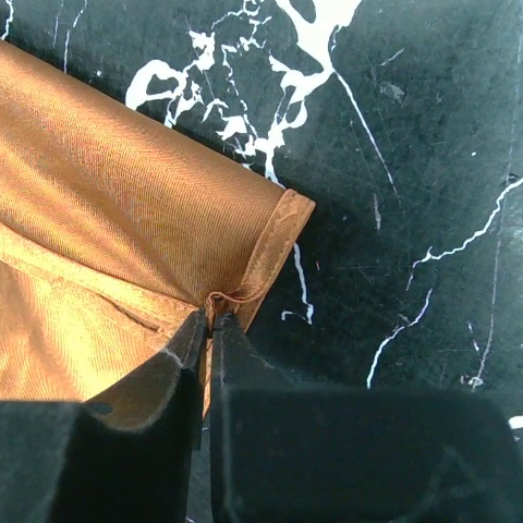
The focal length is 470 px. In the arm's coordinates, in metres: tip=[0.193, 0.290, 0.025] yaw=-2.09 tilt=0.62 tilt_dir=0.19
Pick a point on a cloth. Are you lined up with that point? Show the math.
Cloth: pixel (16, 218)
Going straight down, the gripper lands at: (224, 306)
Offset right in the image ≈ -0.081 m
Offset up in the image ≈ 0.023 m
Image right, in the arm's axes = (cos(yaw), sin(yaw)) = (cos(-2.09), sin(-2.09)) = (-0.496, -0.868)
Image up, in the arm's axes = (-sin(yaw), cos(yaw)) = (0.868, -0.496)
Move = offset right · image right + offset up · image up = -0.081 · (-0.496, -0.868) + 0.023 · (0.868, -0.496) = (0.060, 0.059) m
Target = tip + move = (0.193, 0.290) + (0.060, 0.059) = (0.253, 0.349) m
Distance to move = √(0.060² + 0.059²) = 0.084 m
Lined up (within 0.02 m)? 0.084 ≥ 0.02, so no
